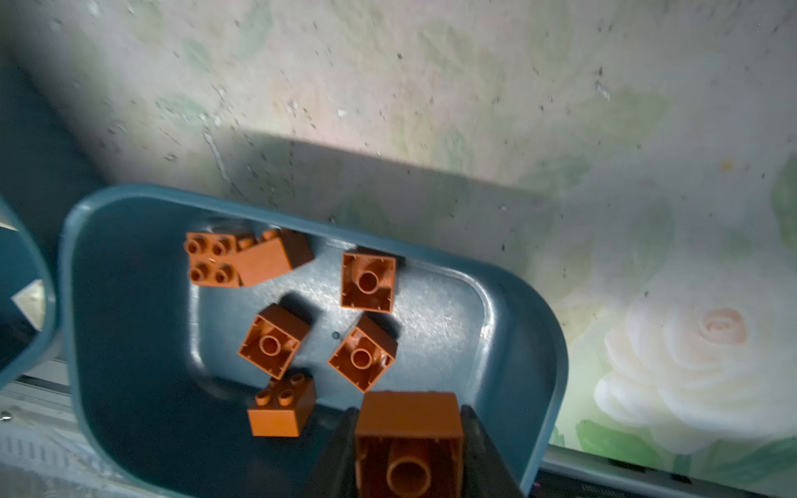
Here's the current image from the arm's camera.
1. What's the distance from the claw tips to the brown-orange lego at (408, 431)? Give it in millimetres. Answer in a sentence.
The Euclidean distance from the gripper fingertips to the brown-orange lego at (408, 431) is 25mm.
